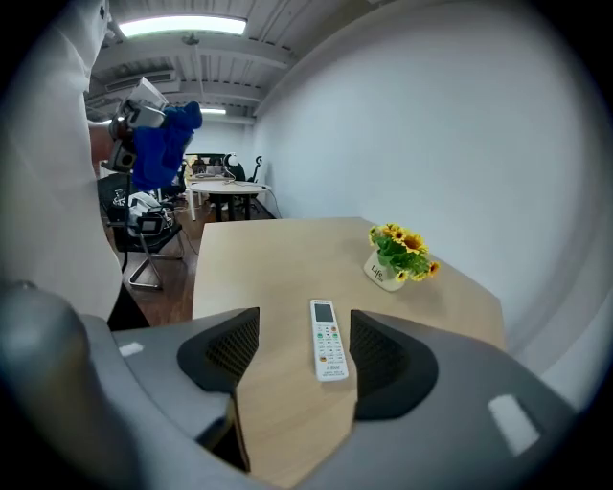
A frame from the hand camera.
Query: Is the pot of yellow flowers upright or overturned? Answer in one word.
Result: Upright
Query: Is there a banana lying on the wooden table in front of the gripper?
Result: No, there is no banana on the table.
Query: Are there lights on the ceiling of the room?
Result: Yes, they are switched on.
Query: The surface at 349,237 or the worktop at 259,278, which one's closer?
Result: worktop at 259,278
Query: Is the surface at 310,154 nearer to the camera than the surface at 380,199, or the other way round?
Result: surface at 380,199
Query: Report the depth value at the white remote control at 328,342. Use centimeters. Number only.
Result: 19.9
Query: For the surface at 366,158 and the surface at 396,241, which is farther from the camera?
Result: surface at 366,158
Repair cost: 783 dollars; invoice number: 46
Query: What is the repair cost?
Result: 783 dollars
